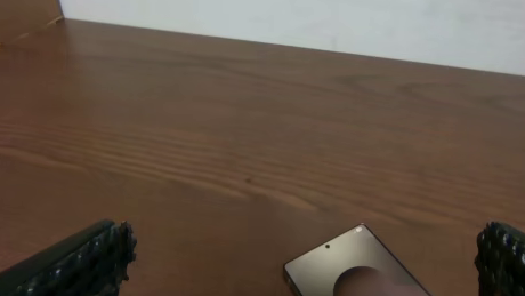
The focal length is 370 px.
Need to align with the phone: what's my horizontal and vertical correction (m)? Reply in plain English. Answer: 0.031 m to the right and 0.142 m down in the gripper's frame.
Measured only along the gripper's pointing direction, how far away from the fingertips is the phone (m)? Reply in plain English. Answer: Looks like 0.105 m.
